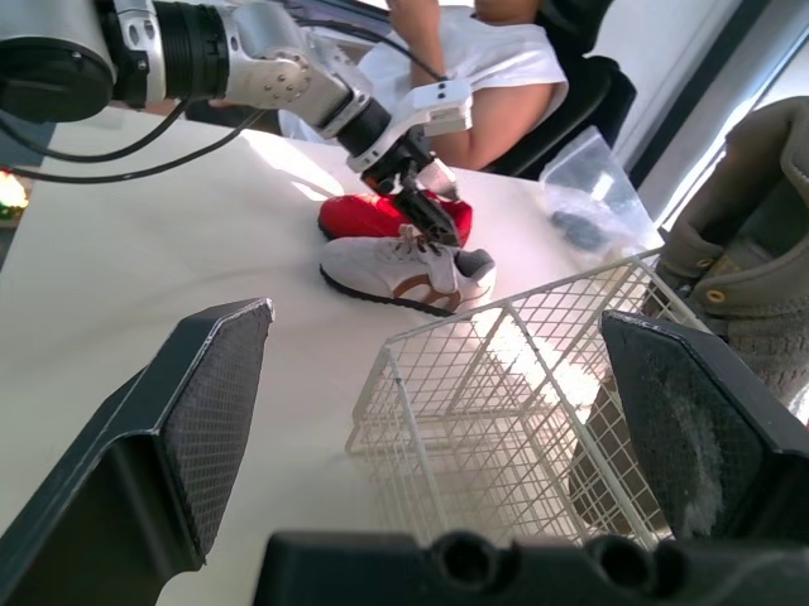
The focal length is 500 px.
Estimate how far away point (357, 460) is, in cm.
33.1
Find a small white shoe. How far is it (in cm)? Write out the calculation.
Location: (408, 272)
Edge pixels: (325, 249), (493, 285)
Size in the image = sqrt((493 - 325)**2 + (285 - 249)**2) = 172 px
Actual size ~ 15.6 cm
Depth = focal length * actual size / size in the image = 500 * 15.6 / 172 = 45.3 cm
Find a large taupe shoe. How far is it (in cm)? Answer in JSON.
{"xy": [735, 258], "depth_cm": 23.7}
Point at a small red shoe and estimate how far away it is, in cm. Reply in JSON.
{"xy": [358, 215], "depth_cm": 48.4}
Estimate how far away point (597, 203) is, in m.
0.670
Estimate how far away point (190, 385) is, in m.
0.065
